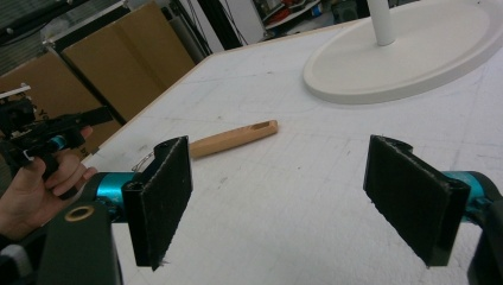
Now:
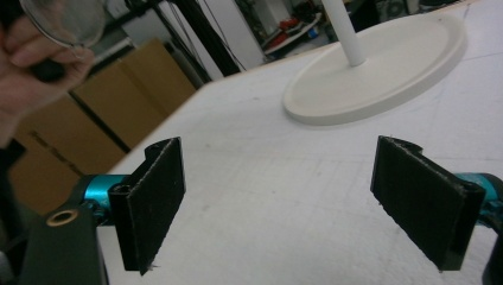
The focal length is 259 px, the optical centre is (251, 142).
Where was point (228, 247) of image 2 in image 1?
[253, 220]
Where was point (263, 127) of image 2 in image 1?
[282, 102]
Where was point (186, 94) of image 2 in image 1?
[185, 64]
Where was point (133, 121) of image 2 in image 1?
[126, 89]
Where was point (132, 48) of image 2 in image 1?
[127, 10]
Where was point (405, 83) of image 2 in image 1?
[442, 66]
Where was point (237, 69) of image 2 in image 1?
[239, 43]
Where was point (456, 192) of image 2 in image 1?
on the gripper
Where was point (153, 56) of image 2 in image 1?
[150, 21]
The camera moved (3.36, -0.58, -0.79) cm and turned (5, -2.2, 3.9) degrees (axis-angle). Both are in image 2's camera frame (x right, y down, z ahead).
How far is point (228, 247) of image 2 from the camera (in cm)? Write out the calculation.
Match in image 1: (253, 220)
Lens distortion: small
Without the rotation = (253, 220) rotated by (-5, 2.2, -3.9) degrees = (269, 245)
Shift in x = 269 - 228 = 41 px
Pixels from centre = 269 - 251 = 18 px
Depth = (focal length × move right - pixels from centre × move ahead) / shift = (259 × 3.36 - 18 × (-0.79)) / 41 = (870.24 - (-14.22)) / 41 = 884.46 / 41 = 21.6 cm
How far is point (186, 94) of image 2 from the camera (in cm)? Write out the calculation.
Match in image 1: (185, 64)
Lens distortion: small
Without the rotation = (185, 64) rotated by (-5, 2.2, -3.9) degrees = (193, 93)
Shift in x = 193 - 186 = 7 px, too small to triangulate
Depth ≈ 217.3 cm
